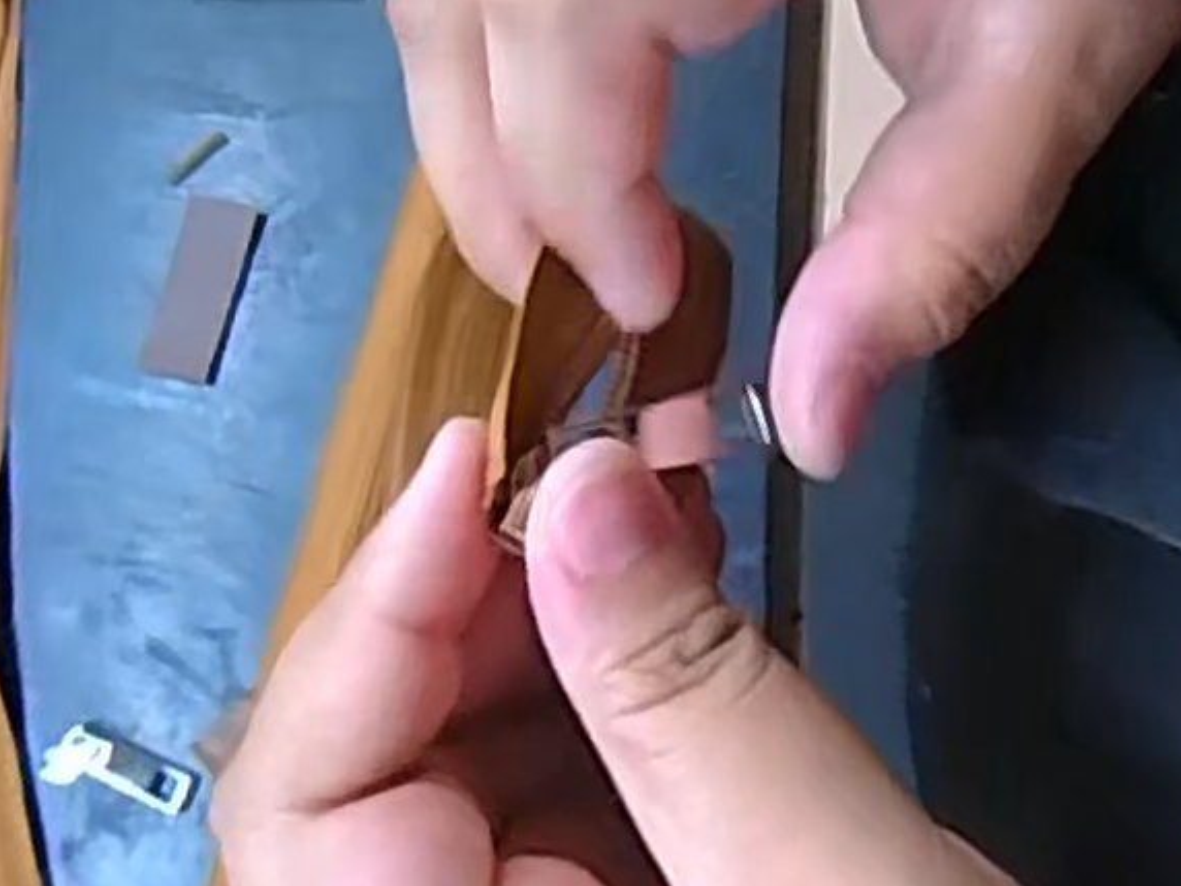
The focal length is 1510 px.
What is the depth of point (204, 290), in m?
0.408
